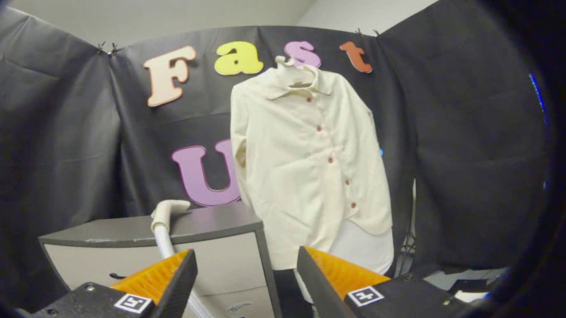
What distance separates the point at 94,275 from the cream button-up shirt at 310,161?
[A] 14.3 inches [B] 8.4 inches [C] 24.2 inches [D] 5.0 inches
Answer:
[C] 24.2 inches
What's the front-to-back distance from the grey drawer cabinet at 217,244 to the cream button-up shirt at 310,161, relative to the camera?
[A] 16.8 inches [B] 10.0 inches [C] 28.2 inches [D] 6.0 inches
Answer:
[B] 10.0 inches
Farther one, the point at 79,108 or the point at 94,275?
[A] the point at 79,108 [B] the point at 94,275
Answer:
[A] the point at 79,108
Depth order question: does the point at 126,102 come after the point at 380,73 going away from the camera?
[A] No [B] Yes
Answer:
[A] No
In terms of distance from the camera, by what margin does the point at 284,19 exceed the point at 333,182?
[A] 113.5 inches [B] 25.7 inches [C] 54.0 inches [D] 12.2 inches
Answer:
[C] 54.0 inches
